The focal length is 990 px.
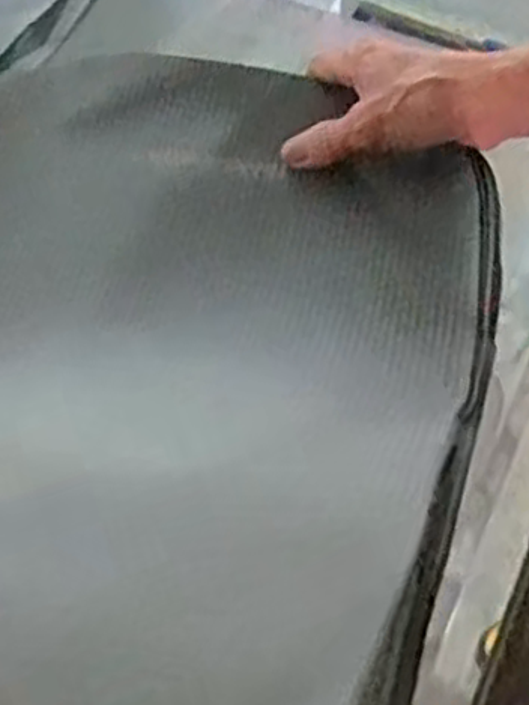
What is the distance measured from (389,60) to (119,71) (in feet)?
0.538

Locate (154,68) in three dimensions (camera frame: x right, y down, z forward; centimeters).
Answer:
(-6.6, -16.8, 57.1)

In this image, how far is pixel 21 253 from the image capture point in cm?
53.6

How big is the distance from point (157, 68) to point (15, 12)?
0.640 ft

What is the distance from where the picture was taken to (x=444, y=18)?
691 millimetres

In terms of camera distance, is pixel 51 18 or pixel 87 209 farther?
pixel 51 18

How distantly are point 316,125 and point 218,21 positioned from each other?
0.207m

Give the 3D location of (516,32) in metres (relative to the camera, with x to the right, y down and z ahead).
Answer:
(0.180, -0.228, 0.683)

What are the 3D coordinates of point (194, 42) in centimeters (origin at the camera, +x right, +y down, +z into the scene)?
(-5.1, -22.3, 69.3)

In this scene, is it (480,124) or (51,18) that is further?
(51,18)

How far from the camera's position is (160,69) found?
22.46 inches

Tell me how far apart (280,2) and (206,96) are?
0.183m

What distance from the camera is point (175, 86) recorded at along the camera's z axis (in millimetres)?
567

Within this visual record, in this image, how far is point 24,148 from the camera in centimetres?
55.3

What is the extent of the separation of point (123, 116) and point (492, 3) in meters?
0.300

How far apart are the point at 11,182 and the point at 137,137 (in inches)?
2.94

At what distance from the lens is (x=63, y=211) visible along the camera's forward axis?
545mm

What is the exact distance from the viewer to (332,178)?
541 millimetres

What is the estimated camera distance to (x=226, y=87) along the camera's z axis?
563 millimetres

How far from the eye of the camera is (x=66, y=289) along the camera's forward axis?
0.529 metres
